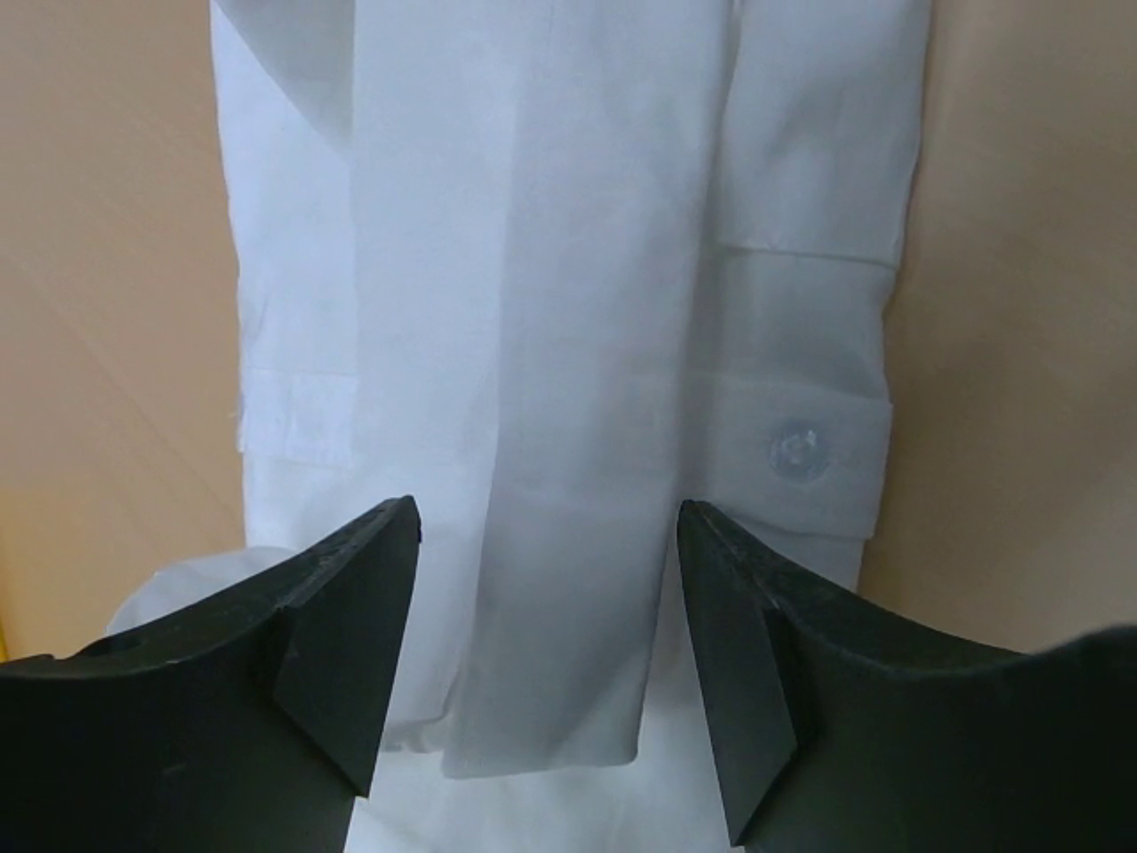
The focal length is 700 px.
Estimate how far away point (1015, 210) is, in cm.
14.4
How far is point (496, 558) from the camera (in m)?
0.15
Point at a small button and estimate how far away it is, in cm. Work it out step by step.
Location: (800, 448)
Opposite edges: (800, 420), (800, 480)
Size in the image = 480 - 420 = 60 px
Actual size: about 1.3 cm
Distance from the camera = focal length * actual size / size in the image = 700 * 1.3 / 60 = 15.2 cm
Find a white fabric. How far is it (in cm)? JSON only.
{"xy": [565, 279], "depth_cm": 13.8}
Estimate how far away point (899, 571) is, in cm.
16.1
